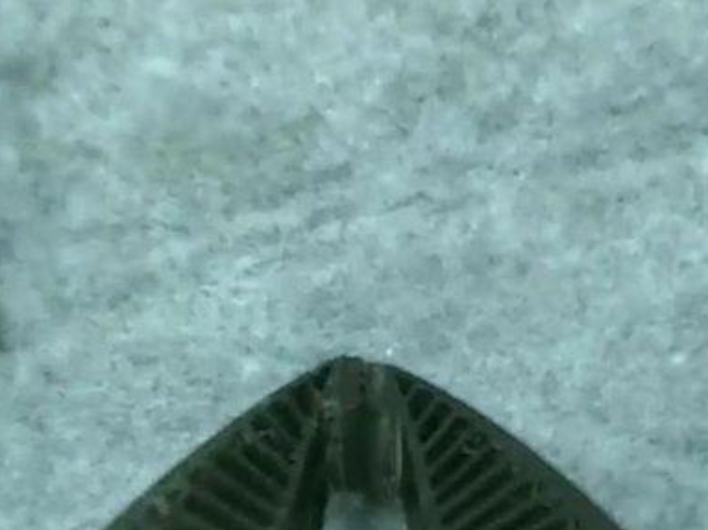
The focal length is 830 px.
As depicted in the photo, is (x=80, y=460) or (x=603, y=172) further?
(x=80, y=460)

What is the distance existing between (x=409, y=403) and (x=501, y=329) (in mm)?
18

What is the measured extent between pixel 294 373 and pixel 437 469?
3.4cm

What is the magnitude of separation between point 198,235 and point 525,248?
54 millimetres

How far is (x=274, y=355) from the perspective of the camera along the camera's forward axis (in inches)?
5.51

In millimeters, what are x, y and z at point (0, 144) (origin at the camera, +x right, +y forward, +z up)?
(-55, 135, 19)

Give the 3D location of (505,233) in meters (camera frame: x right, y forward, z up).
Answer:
(0.023, 0.125, 0.005)

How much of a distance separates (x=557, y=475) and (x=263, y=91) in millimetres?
74

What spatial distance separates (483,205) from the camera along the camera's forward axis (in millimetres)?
125

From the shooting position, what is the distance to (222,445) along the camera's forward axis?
0.120 m

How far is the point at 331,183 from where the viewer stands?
0.134 meters

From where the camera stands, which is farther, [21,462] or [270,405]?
[21,462]

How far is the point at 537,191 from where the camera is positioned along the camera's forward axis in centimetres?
12.3

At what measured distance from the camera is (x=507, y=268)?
0.125 meters

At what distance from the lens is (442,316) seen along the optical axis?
127mm

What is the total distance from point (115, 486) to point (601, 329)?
0.285 ft

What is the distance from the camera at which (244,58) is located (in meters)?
0.134

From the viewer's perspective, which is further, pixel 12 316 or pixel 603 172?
pixel 12 316

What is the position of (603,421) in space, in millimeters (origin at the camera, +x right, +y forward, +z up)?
(39, 129, -25)

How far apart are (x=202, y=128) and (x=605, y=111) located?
6.4 centimetres

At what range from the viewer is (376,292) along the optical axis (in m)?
0.129
